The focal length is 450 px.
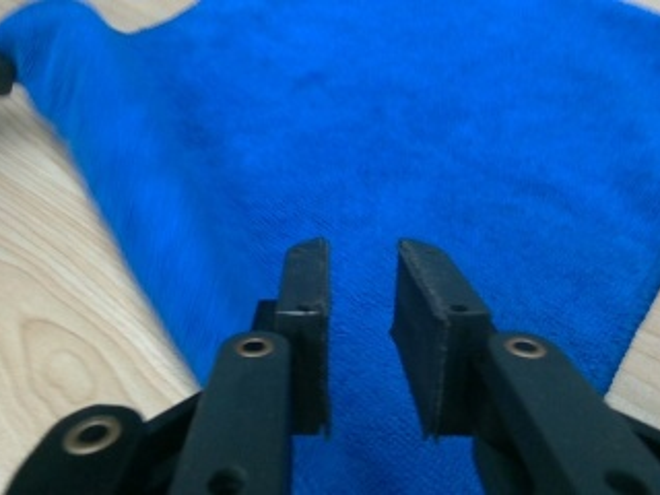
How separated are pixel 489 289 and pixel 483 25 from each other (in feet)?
0.54

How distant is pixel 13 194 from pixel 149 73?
98mm

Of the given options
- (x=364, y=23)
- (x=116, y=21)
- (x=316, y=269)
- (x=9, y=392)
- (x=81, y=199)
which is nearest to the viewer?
(x=316, y=269)

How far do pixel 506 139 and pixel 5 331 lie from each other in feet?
0.69

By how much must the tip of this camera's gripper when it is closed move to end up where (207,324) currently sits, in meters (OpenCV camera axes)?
(-0.044, 0.015, 0.021)

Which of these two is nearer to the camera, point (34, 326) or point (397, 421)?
point (397, 421)

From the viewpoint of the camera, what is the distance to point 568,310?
14.4 centimetres

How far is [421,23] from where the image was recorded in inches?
9.81

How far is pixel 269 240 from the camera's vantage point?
173 millimetres

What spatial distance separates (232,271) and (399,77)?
136 mm

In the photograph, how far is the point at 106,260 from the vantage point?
0.18m

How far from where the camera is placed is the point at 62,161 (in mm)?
215

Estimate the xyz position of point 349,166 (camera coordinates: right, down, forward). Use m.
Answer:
(0.008, -0.035, 0.191)

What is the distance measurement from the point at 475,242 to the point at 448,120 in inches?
2.62

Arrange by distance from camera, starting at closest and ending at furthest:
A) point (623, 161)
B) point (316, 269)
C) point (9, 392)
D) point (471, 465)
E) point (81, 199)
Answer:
point (316, 269) → point (471, 465) → point (9, 392) → point (623, 161) → point (81, 199)

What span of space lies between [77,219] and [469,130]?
17.4 centimetres

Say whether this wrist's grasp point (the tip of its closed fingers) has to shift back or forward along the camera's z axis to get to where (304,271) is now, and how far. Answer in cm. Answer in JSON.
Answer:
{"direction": "back", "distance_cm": 2.4}

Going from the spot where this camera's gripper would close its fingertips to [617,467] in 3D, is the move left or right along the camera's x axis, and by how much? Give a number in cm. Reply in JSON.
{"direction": "right", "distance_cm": 2.4}

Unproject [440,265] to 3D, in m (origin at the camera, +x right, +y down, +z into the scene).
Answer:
(0.022, 0.004, 0.091)

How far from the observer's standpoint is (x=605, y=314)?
14.1 cm

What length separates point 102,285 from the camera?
0.558 feet

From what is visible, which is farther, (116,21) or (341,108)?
(116,21)

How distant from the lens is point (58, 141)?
224 mm

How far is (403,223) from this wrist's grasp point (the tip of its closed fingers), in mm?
64

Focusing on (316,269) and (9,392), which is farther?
(9,392)

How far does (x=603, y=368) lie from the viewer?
0.13 meters

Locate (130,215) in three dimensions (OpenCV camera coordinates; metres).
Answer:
(-0.077, -0.012, 0.170)
